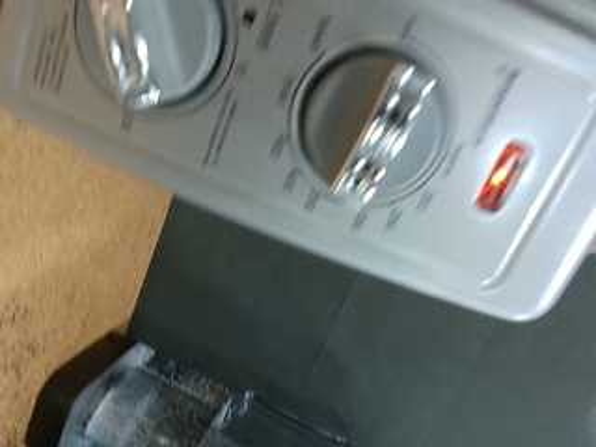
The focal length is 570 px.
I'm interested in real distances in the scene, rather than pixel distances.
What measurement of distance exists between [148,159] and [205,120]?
0.020 meters

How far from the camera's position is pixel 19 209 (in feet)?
1.083

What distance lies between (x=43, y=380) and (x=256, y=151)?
1.304 feet

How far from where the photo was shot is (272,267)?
542 millimetres

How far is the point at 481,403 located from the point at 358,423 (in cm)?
12.1

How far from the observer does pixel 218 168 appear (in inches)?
6.14

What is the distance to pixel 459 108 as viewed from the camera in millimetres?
148

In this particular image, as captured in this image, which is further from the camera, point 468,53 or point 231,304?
point 231,304

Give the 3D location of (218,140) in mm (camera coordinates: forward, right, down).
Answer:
(154, -24, -22)

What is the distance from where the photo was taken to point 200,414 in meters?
0.519

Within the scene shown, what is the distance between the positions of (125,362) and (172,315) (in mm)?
74

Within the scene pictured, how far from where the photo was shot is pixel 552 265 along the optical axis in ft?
0.539

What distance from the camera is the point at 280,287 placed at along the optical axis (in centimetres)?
54.5

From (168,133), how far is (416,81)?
6.7 cm

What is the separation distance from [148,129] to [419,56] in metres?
0.074

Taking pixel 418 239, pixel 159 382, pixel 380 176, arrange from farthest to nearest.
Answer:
1. pixel 159 382
2. pixel 418 239
3. pixel 380 176

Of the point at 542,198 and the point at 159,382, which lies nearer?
the point at 542,198

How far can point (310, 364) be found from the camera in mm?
559

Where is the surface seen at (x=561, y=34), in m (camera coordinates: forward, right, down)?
(0.142, 0.063, -0.046)

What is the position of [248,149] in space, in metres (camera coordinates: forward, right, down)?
(0.153, -0.016, -0.019)

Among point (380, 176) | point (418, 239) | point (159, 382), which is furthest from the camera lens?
point (159, 382)

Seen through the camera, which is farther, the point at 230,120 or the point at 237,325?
the point at 237,325

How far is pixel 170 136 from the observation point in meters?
0.155
